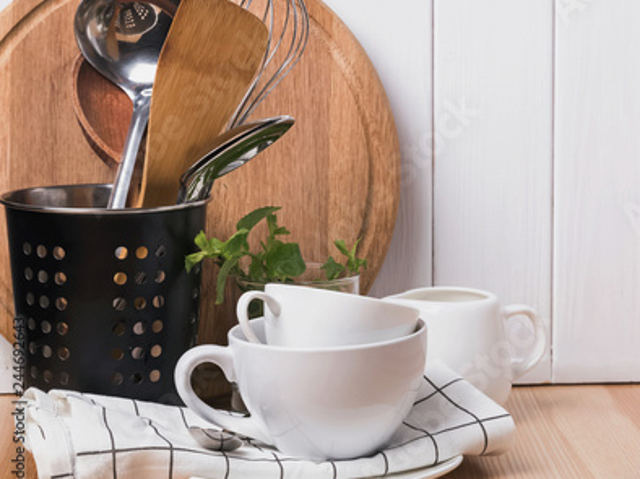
> need width of the wooden spatula
A rough figure will do. Tell me briefly.
Approximately 5 centimetres.
> the depth at the white ceramic cup at pixel (312, 392)? A rough figure will do. Tell me briefly.
Roughly 77 centimetres.
> If you measured straight from the white ceramic cup at pixel (312, 392) to the small white pitcher at pixel (476, 336) with a ruler, what would you get? A rough figure will do. Tell me briefly.
About 16 centimetres, straight-line.
